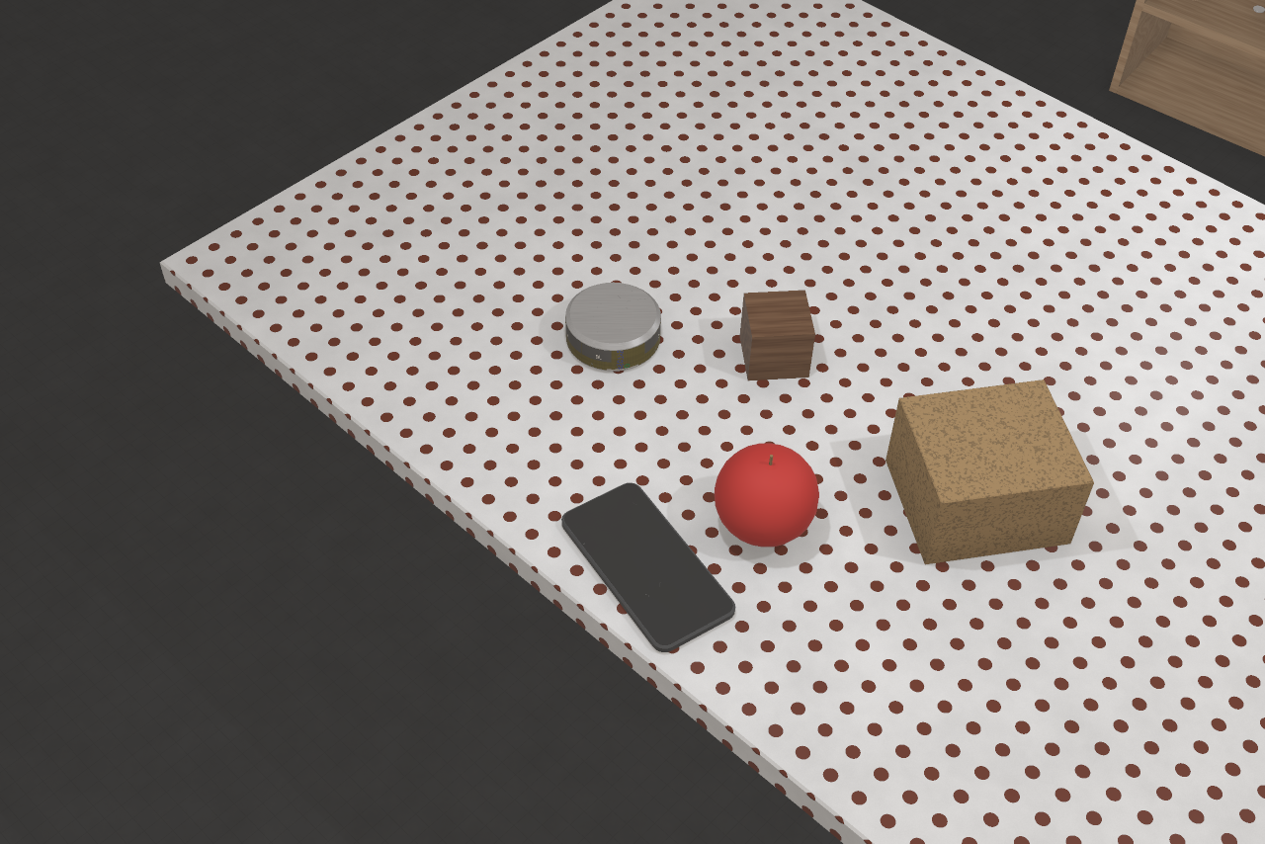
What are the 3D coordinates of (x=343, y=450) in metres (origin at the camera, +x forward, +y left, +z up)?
(2.276, 0.433, -0.042)

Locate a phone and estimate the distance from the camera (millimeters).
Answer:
[648, 566], 1197 millimeters

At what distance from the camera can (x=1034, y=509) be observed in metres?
1.181

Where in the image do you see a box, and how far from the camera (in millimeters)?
[986,471], 1173 millimeters

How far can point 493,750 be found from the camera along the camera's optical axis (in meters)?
1.948

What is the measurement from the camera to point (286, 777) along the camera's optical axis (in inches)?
75.57

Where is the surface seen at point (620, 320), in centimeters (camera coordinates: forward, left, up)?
(134.0, 1.1, 8.9)

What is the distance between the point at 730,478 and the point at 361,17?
2111 mm

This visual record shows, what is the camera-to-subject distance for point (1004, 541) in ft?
3.959

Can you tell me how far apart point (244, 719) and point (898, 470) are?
1.080m

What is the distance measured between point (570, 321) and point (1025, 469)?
414mm

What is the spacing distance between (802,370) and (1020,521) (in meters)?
0.246

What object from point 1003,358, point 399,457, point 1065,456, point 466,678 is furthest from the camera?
point 466,678

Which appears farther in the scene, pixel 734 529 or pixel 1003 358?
pixel 1003 358

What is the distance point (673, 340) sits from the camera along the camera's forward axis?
1374 mm

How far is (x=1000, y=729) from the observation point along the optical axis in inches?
43.89

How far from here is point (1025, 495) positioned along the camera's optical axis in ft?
3.820

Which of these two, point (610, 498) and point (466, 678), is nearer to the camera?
point (610, 498)

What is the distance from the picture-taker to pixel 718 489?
47.01 inches
